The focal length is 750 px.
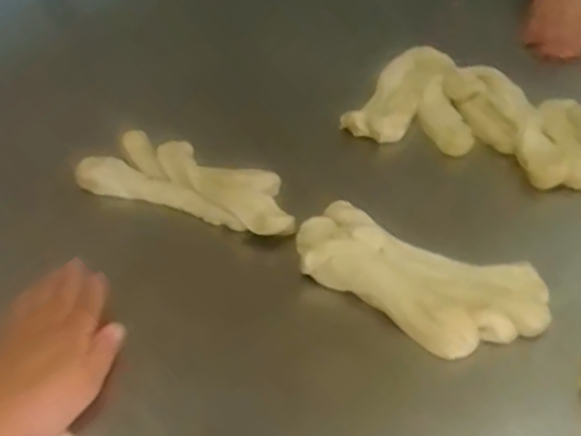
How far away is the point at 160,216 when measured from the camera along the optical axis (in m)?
0.672

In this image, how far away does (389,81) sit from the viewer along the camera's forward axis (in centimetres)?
86.0

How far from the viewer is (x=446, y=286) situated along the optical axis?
590mm

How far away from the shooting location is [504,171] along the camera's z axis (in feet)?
2.547

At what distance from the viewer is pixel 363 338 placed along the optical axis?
1.862 feet

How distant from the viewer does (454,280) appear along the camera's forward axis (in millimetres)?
596

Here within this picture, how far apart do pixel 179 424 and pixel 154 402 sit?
2.6cm

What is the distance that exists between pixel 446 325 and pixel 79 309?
272mm

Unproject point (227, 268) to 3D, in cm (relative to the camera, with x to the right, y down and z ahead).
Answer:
(-5.3, 4.3, 62.7)

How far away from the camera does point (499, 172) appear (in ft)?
2.550

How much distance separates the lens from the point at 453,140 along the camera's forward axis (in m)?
0.784

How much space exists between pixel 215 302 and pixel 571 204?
38.1 centimetres

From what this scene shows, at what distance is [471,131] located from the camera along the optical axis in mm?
793

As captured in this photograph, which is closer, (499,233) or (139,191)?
(139,191)

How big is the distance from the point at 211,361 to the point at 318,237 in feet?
0.504

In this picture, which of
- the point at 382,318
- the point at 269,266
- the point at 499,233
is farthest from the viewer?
the point at 499,233

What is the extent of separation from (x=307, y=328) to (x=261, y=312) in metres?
0.040

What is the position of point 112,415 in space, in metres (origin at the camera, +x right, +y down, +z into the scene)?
(-0.120, 0.133, 0.492)

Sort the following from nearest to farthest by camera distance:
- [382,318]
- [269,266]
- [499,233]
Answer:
[382,318] < [269,266] < [499,233]

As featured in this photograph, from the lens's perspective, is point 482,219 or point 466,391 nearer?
point 466,391

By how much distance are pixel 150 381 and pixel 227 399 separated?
5.6cm

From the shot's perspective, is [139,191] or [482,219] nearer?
[139,191]

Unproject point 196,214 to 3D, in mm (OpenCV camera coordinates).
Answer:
(-84, -3, 666)
